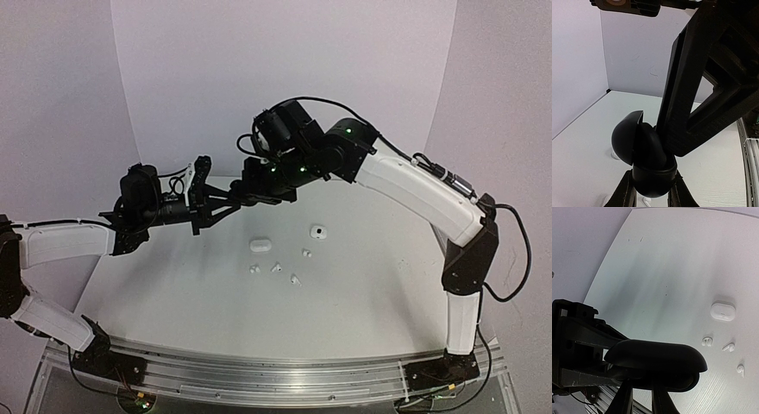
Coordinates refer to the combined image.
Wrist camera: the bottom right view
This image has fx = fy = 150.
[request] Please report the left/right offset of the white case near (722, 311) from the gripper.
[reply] Just about 7.9 in right.
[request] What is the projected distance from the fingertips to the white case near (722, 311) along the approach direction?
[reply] 9.0 in.
